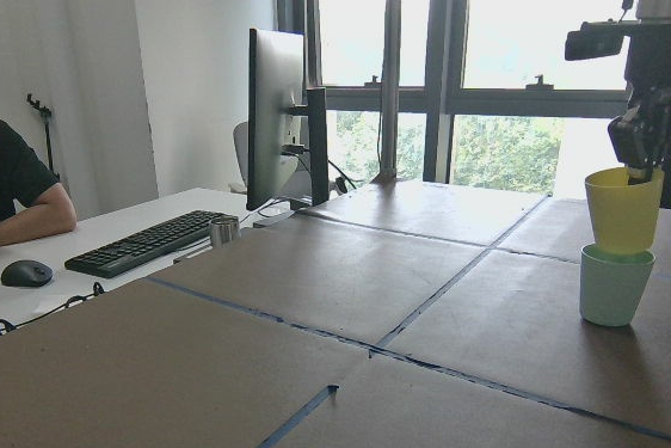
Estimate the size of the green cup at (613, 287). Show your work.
Physical size ~ 8.2 cm
Edges: (609, 325), (618, 255)
Size in the image = sqrt((618 - 609)**2 + (325 - 255)**2) = 71 px
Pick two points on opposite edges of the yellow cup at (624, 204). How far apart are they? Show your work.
Physical size ~ 9.3 cm
Edges: (624, 167), (624, 253)
Size in the image = 253 - 167 = 86 px
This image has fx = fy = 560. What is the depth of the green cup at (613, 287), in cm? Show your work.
Distance = focal length * physical size / size in the image = 560 * 8.2 / 71 = 64.7 cm
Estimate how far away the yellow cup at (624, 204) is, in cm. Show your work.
Distance = focal length * physical size / size in the image = 560 * 9.3 / 86 = 60.6 cm
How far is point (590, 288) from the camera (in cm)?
64.1
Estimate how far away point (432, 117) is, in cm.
245.7
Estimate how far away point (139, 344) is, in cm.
65.1
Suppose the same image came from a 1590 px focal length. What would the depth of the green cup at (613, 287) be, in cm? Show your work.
Distance = focal length * physical size / size in the image = 1590 * 8.2 / 71 = 183.6 cm
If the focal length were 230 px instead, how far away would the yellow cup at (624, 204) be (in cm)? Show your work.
Distance = focal length * physical size / size in the image = 230 * 9.3 / 86 = 24.9 cm
